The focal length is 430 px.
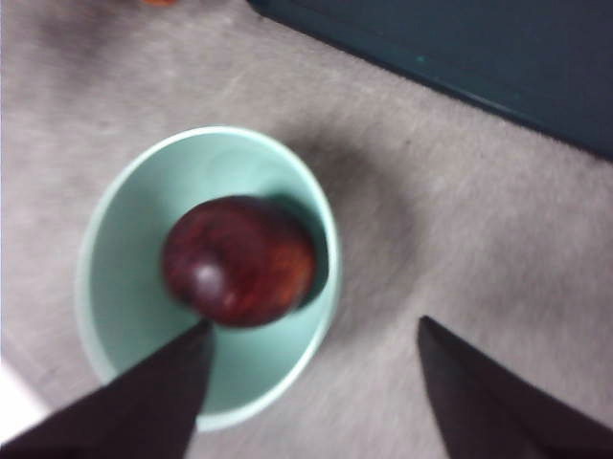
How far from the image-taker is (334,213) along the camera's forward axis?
218 millimetres

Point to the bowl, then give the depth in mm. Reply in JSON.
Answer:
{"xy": [121, 220], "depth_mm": 191}

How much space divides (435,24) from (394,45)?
0.021m

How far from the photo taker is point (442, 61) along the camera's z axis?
20.7 cm

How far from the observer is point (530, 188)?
18.9cm

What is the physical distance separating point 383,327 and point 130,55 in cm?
23.3

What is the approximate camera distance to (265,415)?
8.44 inches

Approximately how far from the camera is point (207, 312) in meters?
0.176

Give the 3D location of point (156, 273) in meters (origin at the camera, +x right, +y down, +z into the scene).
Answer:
(-0.076, 0.022, 0.210)

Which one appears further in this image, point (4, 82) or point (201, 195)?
point (4, 82)

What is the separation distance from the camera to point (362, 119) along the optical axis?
0.723 feet

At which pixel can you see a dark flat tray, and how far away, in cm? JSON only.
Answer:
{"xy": [478, 49], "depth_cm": 20.3}

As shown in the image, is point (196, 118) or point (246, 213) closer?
point (246, 213)

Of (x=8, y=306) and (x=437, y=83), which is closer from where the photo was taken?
(x=437, y=83)

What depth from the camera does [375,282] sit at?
20.6cm

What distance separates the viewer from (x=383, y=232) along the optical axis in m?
0.208

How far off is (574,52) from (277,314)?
0.171 m

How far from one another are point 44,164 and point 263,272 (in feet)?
0.687

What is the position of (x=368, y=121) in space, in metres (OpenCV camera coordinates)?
(0.027, -0.054, 0.219)
